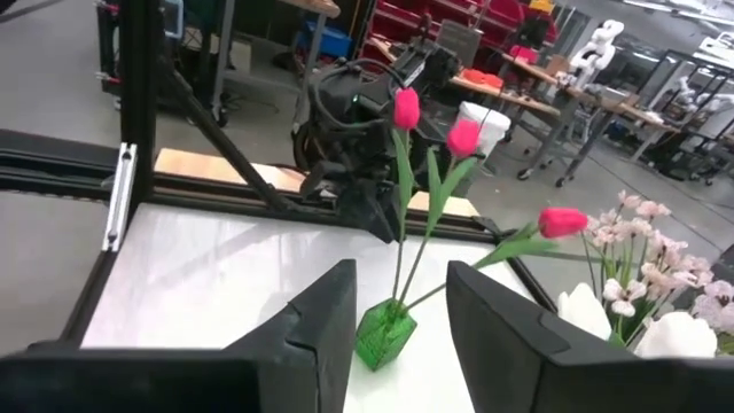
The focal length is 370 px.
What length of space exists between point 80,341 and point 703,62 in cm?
651.9

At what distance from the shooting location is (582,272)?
2.738 meters

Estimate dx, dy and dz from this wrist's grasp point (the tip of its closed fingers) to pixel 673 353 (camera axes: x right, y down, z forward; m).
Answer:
(0.158, 0.062, 0.093)

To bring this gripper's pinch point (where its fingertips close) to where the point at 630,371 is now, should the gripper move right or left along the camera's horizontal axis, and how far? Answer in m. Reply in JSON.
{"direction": "right", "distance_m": 0.019}

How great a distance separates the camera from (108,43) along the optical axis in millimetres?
2202

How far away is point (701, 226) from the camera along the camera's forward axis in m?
4.161

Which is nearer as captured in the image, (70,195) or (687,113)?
(70,195)

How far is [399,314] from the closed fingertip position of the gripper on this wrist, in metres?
0.384

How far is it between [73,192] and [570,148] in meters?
4.488

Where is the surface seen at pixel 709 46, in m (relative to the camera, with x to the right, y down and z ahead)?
(4.225, -2.008, 4.564)

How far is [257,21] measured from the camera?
284.0 cm

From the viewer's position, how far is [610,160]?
17.510ft

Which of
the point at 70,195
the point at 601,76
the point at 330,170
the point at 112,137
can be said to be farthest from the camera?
the point at 601,76

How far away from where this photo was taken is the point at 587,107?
376.4 centimetres

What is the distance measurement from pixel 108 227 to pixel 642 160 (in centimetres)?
679.9

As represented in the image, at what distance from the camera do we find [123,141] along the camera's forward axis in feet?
1.725

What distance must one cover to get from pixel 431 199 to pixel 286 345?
0.341m

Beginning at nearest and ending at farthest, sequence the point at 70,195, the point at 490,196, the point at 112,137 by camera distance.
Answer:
the point at 70,195, the point at 112,137, the point at 490,196

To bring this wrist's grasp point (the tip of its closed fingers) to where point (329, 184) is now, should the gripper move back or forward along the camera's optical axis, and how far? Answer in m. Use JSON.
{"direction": "forward", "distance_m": 0.317}

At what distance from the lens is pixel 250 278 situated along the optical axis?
53.8cm

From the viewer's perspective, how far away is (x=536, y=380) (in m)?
0.060

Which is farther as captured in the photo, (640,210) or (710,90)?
(710,90)

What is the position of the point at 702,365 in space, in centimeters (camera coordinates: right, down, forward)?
(3.2, 1.5, 3.5)

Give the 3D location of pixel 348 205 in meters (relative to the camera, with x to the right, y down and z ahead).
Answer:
(-0.026, -0.003, 0.459)

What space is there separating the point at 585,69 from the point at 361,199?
11.937ft

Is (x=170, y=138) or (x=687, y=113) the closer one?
(x=170, y=138)

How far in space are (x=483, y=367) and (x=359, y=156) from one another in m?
0.401
